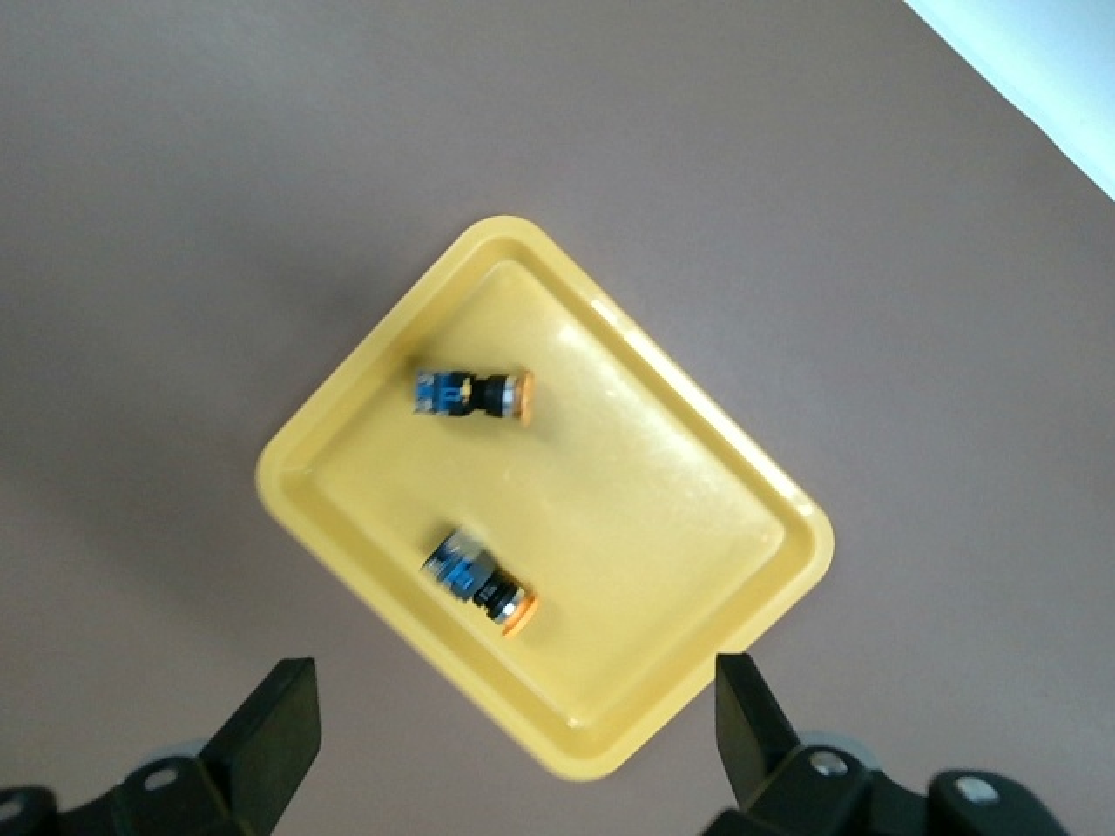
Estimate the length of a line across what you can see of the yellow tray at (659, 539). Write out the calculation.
Physical span ≈ 26.2 cm
Opposite edges: (407, 639), (678, 368)
Span in pixels = √((678 − 407)² + (639 − 368)²) = 383 px
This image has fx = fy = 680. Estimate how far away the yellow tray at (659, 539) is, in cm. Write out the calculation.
Distance = focal length × physical span ÷ span in pixels = 680 × 26.2 ÷ 383 = 46.5 cm
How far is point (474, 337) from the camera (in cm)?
46.7
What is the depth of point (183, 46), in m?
0.447
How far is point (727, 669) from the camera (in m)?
0.139
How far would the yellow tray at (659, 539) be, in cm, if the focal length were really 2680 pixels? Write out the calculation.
Distance = focal length × physical span ÷ span in pixels = 2680 × 26.2 ÷ 383 = 183.3 cm
